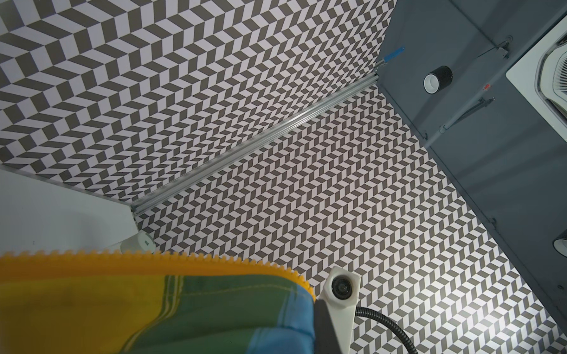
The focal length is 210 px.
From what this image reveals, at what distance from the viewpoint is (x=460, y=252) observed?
579 mm

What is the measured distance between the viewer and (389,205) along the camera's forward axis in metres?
0.648

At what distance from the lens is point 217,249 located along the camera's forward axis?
67.4 cm

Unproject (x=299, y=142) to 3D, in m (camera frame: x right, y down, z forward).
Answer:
(0.066, -0.109, 0.754)

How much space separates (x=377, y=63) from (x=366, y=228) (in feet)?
1.837

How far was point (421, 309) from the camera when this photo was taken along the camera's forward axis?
553 millimetres

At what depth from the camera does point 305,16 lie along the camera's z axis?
49.6cm

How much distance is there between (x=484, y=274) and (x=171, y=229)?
3.138 ft

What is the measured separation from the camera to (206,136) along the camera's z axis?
65.0 cm

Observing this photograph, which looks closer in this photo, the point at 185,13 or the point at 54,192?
the point at 185,13

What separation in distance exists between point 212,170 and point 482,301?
90.2 centimetres

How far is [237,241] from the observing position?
0.675 meters

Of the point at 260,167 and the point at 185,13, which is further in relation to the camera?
the point at 260,167

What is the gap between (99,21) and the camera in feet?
1.175

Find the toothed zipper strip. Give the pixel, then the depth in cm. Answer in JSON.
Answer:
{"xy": [144, 259], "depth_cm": 9.0}

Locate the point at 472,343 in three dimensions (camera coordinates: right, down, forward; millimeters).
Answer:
(524, 432, 511)

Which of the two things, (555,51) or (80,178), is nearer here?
(80,178)

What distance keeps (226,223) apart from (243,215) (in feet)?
0.192
